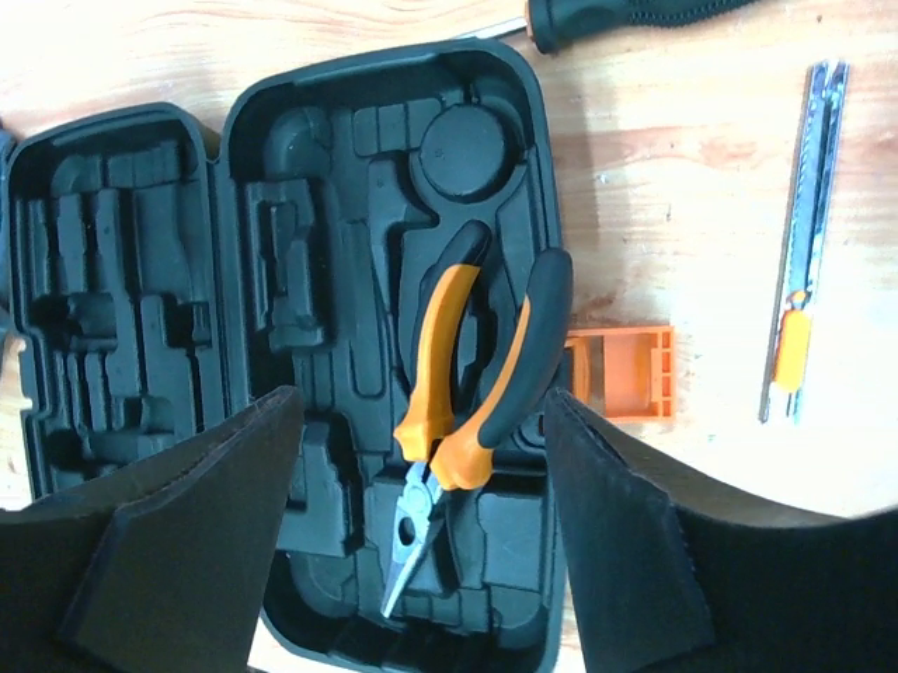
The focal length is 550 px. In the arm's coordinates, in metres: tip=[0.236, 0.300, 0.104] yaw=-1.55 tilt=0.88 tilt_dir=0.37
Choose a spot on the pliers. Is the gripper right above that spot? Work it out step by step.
Pliers: at (451, 459)
Spot straight below the gripper: (500, 372)
Offset right in the image ≈ -0.008 m
Offset up in the image ≈ -0.027 m
Image right, in the arm's axes = (cos(yaw), sin(yaw)) = (cos(-1.55), sin(-1.55)) = (0.021, -1.000)
Image up, in the arm's axes = (-sin(yaw), cos(yaw)) = (1.000, 0.021)
Move = offset right × image right + offset up × image up = -0.008 × (0.021, -1.000) + (-0.027) × (1.000, 0.021) = (-0.027, 0.007) m
New position = tip + move = (0.236, 0.300) + (-0.027, 0.007) = (0.209, 0.307) m
Length of the move = √((-0.027)² + 0.007²) = 0.028 m
Lined up (within 0.02 m)? 0.028 ≥ 0.02, so no
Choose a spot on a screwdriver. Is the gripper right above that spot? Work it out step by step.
Screwdriver: at (553, 24)
Spot straight below the gripper: (500, 372)
Offset right in the image ≈ 0.022 m
Offset up in the image ≈ 0.129 m
Image right, in the arm's axes = (cos(yaw), sin(yaw)) = (cos(-1.55), sin(-1.55)) = (0.021, -1.000)
Image up, in the arm's axes = (-sin(yaw), cos(yaw)) = (1.000, 0.021)
Move = offset right × image right + offset up × image up = 0.022 × (0.021, -1.000) + 0.129 × (1.000, 0.021) = (0.129, -0.019) m
New position = tip + move = (0.236, 0.300) + (0.129, -0.019) = (0.365, 0.281) m
Length of the move = √(0.129² + (-0.019)²) = 0.130 m
Lined up (within 0.02 m)? 0.130 ≥ 0.02, so no
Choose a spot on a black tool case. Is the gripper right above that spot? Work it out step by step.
Black tool case: at (188, 281)
Spot straight below the gripper: (500, 372)
Offset right in the image ≈ -0.162 m
Offset up in the image ≈ 0.038 m
Image right, in the arm's axes = (cos(yaw), sin(yaw)) = (cos(-1.55), sin(-1.55)) = (0.021, -1.000)
Image up, in the arm's axes = (-sin(yaw), cos(yaw)) = (1.000, 0.021)
Move = offset right × image right + offset up × image up = -0.162 × (0.021, -1.000) + 0.038 × (1.000, 0.021) = (0.035, 0.163) m
New position = tip + move = (0.236, 0.300) + (0.035, 0.163) = (0.271, 0.463) m
Length of the move = √(0.035² + 0.163²) = 0.167 m
Lined up (within 0.02 m)? 0.167 ≥ 0.02, so no
